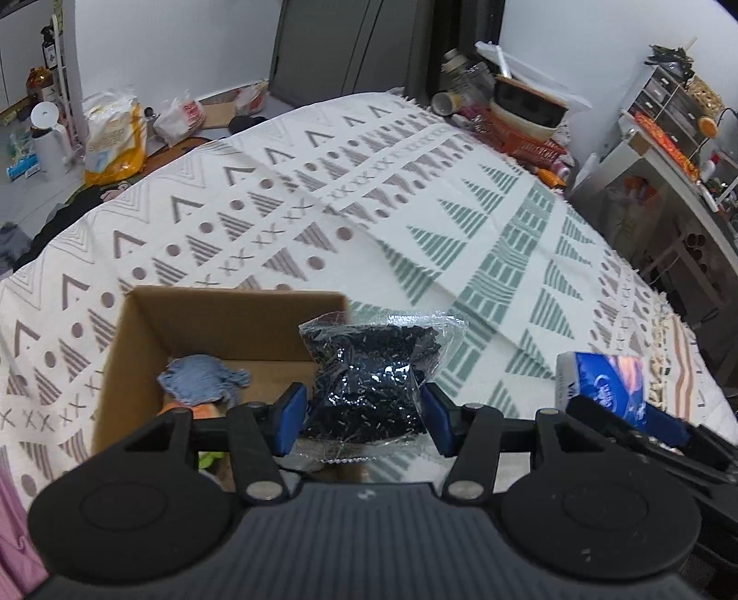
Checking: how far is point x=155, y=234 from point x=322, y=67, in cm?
About 127.6 centimeters

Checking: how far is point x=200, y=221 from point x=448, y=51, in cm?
About 68.0 centimeters

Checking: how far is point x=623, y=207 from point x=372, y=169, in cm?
About 75.1 centimeters

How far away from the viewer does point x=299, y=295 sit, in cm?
About 21.2 centimeters

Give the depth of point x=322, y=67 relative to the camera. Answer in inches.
About 46.7 inches

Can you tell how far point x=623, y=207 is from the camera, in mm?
About 719 millimeters

